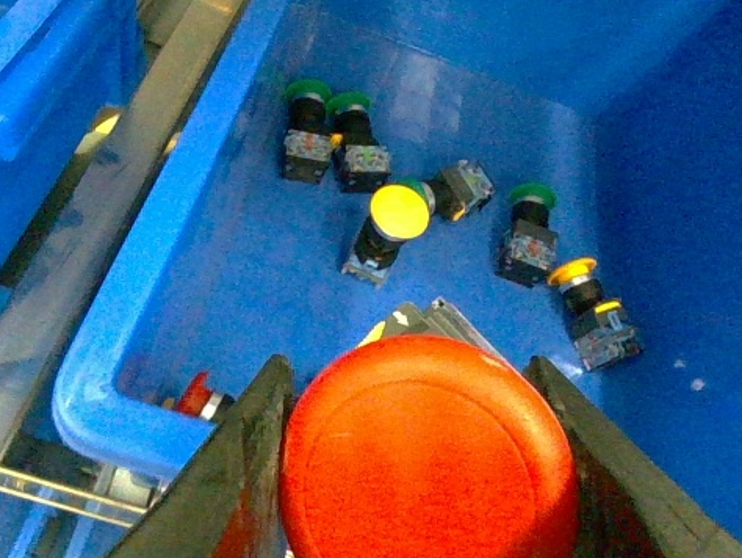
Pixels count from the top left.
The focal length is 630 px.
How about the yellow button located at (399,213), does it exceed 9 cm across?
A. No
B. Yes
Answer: A.
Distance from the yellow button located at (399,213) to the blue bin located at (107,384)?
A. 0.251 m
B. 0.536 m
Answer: A.
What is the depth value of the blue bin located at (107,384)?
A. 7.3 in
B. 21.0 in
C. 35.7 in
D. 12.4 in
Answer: A.
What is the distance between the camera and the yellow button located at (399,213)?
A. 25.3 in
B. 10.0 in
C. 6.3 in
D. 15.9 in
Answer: D.
